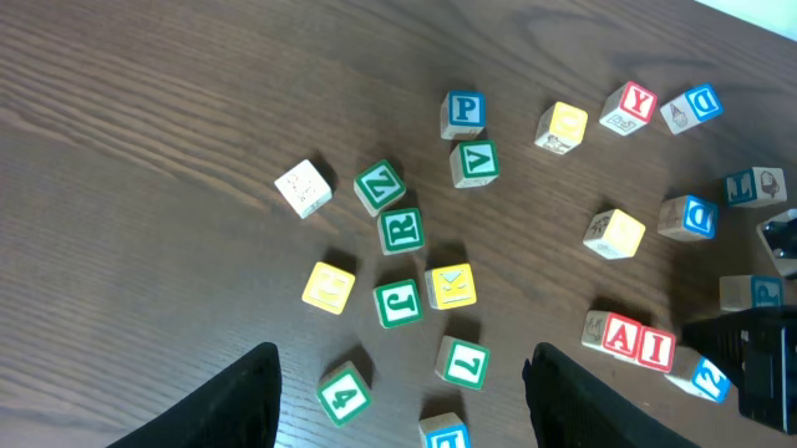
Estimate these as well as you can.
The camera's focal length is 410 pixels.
**Question:** Which way would a fan aimed from the green lettered block seen at (396, 298) at the cream fish block seen at (563, 122) push the air, right or left as seen by the camera?
**Answer:** Right

**Question:** If a divider were set up midway between the green lettered block seen at (396, 298) and the cream fish block seen at (563, 122), which compartment would the cream fish block seen at (563, 122) end up in, from the camera's view: left or right?
**Answer:** Right

